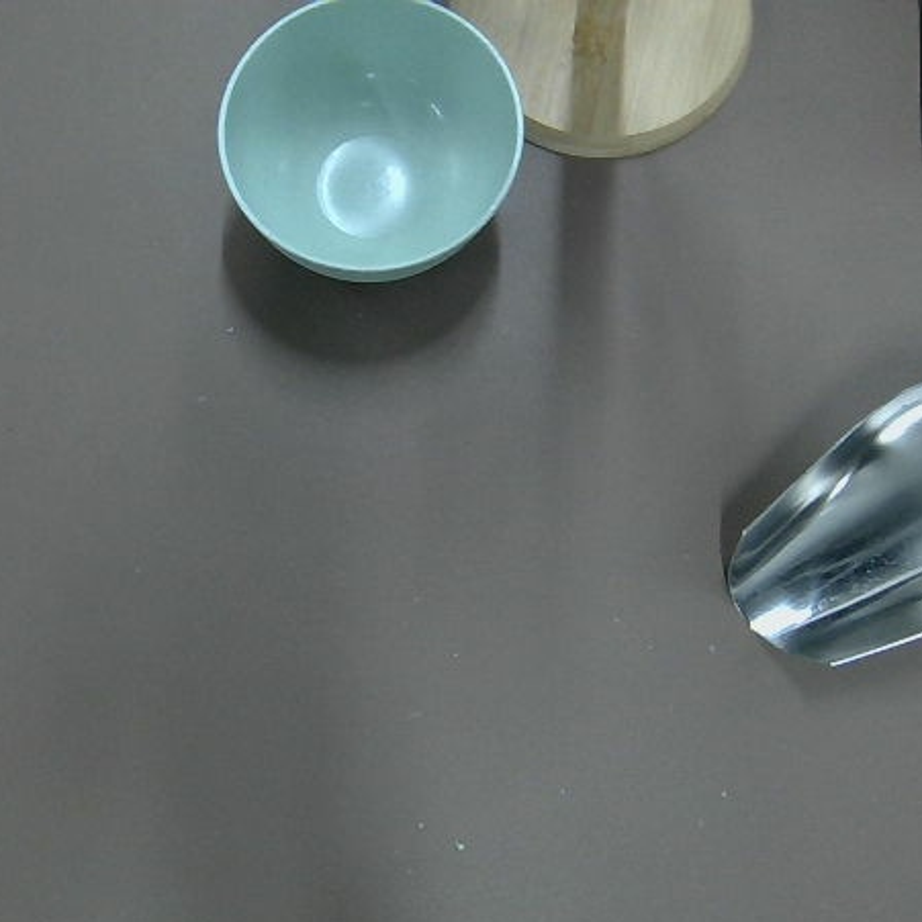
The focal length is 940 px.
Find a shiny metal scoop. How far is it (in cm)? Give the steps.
Pixel: (873, 552)
Edge pixels: (846, 434), (917, 636)
Size in pixels = sqrt((917 - 846)^2 + (636 - 434)^2) = 214 px
True size ≈ 9.0 cm
Distance from the camera = focal length * true size / size in pixels = 940 * 9.0 / 214 = 39.5 cm
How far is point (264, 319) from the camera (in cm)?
46.0
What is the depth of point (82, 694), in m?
0.43
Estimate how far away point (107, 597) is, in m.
0.44
